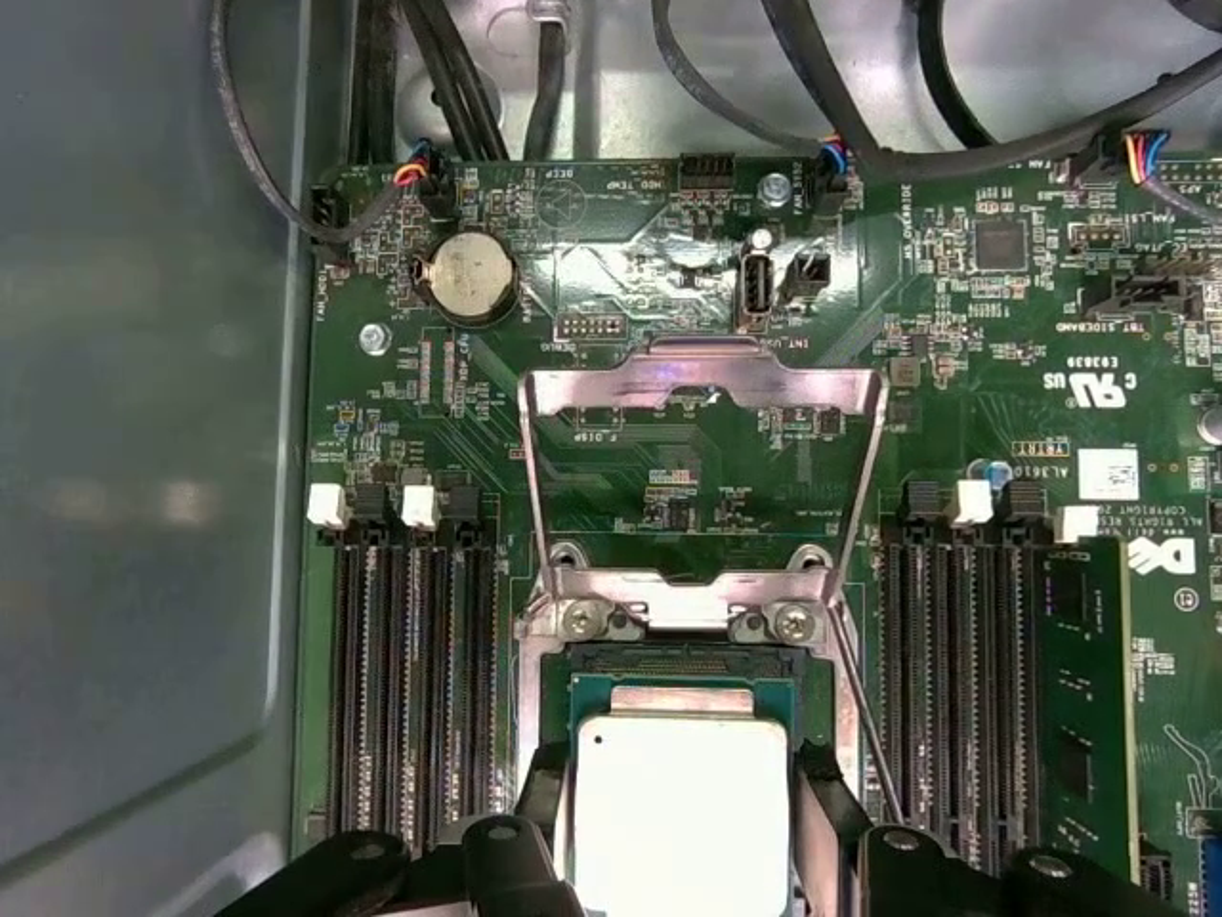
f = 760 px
> how far apart the chip near (999, 237) and the green board near (961, 277)
13 mm
> What gripper opening do I need for the chip near (999, 237)?
12 mm
> Looking at this photo, what's the depth of the green board near (961, 277)?
174 mm
